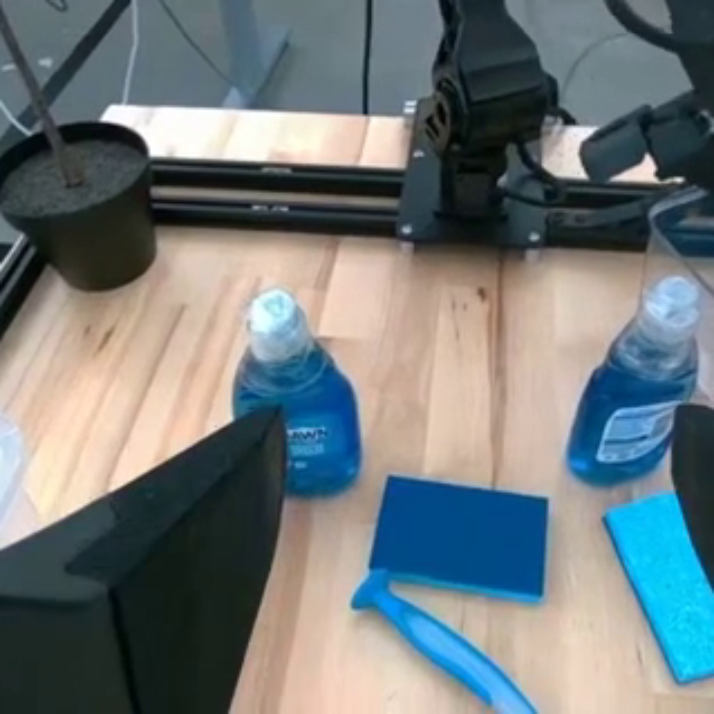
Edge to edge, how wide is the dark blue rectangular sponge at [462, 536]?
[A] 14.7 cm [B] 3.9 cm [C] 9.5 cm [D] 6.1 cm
D

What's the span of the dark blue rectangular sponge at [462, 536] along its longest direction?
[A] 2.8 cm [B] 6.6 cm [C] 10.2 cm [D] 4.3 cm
C

